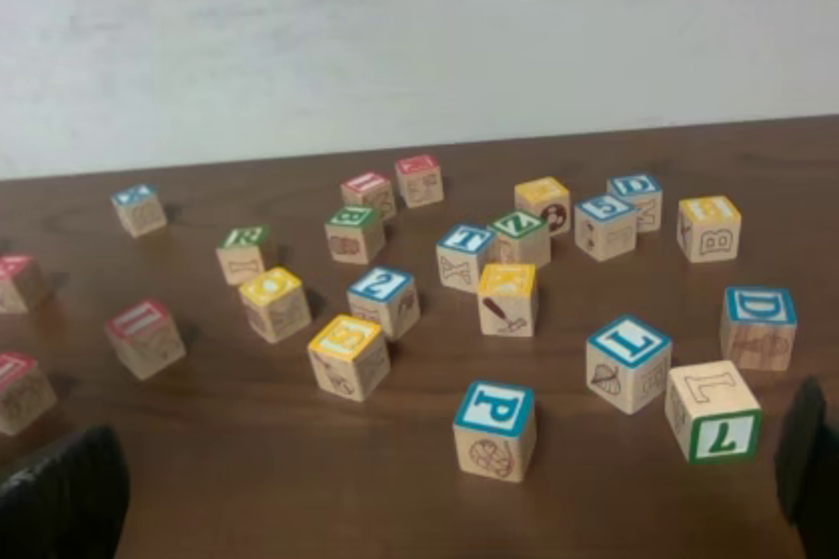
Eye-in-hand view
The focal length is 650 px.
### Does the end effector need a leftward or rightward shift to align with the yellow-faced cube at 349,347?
Left.

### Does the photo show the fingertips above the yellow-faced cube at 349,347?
Nope.

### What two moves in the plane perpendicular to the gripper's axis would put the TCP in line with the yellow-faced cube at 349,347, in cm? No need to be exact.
Left by 5 cm, down by 12 cm.

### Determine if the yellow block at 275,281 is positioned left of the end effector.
Yep.

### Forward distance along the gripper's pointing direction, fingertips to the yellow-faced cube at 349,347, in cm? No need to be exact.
21 cm.

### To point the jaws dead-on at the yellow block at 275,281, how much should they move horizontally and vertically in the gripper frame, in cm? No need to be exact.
Left by 11 cm, down by 11 cm.

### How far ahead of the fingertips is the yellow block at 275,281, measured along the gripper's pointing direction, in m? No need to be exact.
0.28 m.

